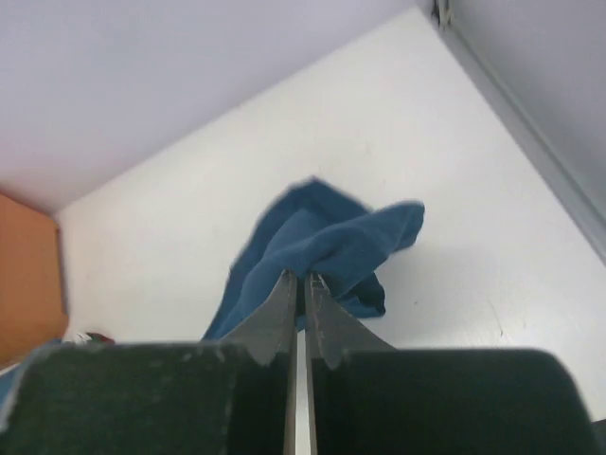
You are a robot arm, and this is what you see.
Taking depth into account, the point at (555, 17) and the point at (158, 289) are 72.4cm apart.
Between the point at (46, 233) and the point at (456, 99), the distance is 90.8cm.
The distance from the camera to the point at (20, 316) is 67.3cm.
